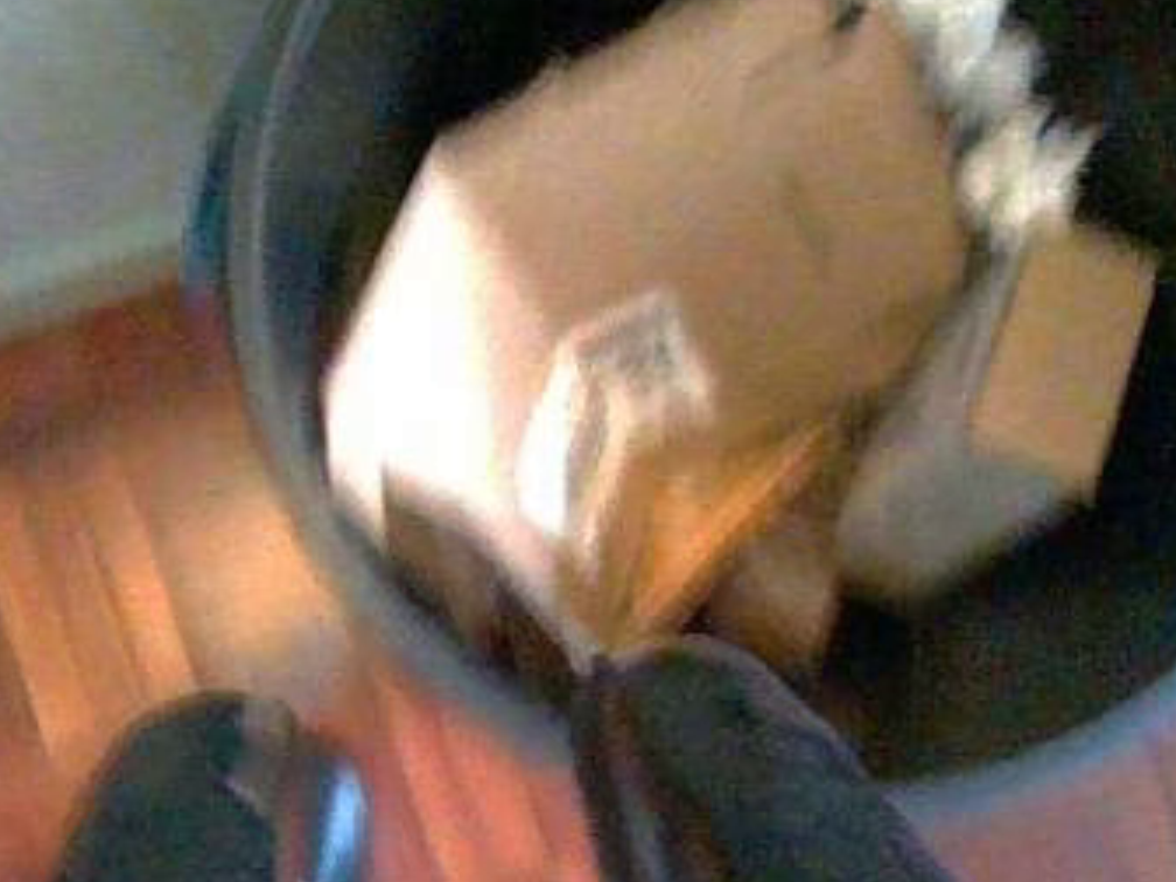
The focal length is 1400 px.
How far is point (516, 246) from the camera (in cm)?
43.7
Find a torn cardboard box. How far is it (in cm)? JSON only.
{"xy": [995, 435], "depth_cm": 40.5}
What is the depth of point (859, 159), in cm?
41.0
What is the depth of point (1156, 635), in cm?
37.0
